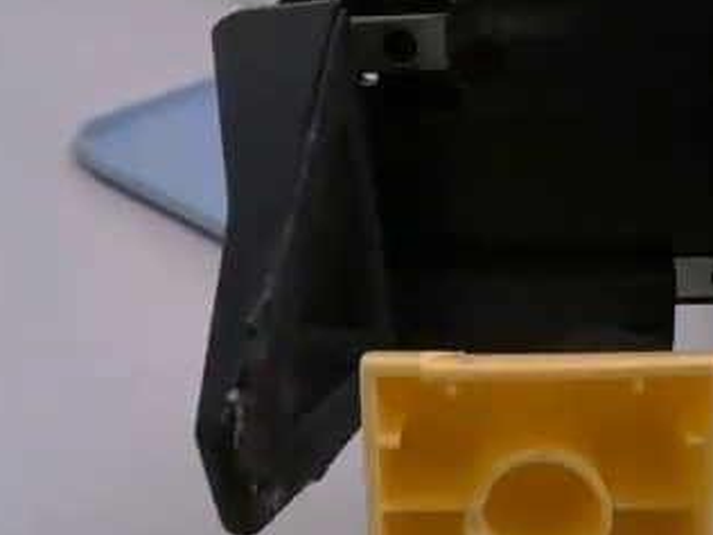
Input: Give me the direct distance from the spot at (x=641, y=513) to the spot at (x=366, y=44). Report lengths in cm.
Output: about 10.0 centimeters
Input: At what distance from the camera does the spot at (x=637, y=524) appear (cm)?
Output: about 7.3 centimeters
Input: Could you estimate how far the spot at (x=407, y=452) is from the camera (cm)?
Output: about 7.6 centimeters
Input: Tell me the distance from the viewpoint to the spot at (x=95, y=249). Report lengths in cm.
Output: about 48.7 centimeters
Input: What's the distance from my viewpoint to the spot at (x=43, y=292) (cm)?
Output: about 44.3 centimeters
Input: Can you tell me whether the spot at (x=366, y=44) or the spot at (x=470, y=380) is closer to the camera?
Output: the spot at (x=470, y=380)
